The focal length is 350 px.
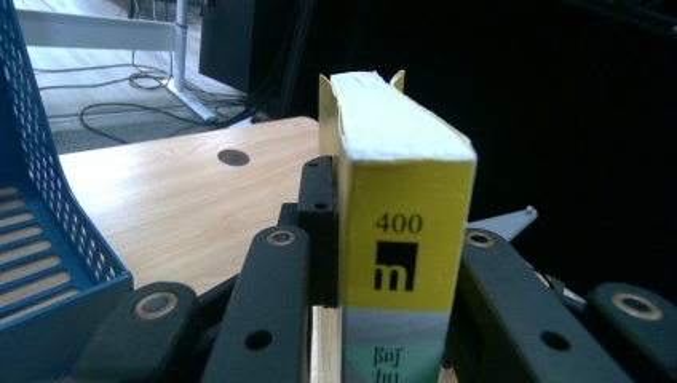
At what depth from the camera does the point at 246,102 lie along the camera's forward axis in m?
2.051

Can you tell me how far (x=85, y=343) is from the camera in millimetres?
239

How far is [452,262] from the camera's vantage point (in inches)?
2.38

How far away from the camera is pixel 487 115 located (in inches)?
48.51

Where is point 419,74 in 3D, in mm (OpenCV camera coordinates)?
(321, -469, 1378)

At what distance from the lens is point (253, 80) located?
189.4 cm

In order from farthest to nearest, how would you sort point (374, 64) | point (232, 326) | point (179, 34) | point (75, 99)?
point (179, 34) → point (75, 99) → point (374, 64) → point (232, 326)

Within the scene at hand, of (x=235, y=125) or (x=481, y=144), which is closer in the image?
(x=481, y=144)

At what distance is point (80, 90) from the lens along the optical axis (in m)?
1.720

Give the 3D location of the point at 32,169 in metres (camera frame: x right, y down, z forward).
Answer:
(-0.310, -0.022, 0.348)

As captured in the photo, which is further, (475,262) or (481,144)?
(481,144)

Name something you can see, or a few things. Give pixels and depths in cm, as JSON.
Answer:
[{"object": "book", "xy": [399, 216], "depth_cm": 5.7}]

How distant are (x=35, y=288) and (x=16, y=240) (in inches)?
2.45

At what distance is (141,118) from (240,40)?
2.069 feet

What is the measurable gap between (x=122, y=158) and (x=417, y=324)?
510mm

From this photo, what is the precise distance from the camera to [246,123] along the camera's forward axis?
193.9cm

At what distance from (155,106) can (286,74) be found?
2.382ft

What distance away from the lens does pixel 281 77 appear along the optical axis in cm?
182.2
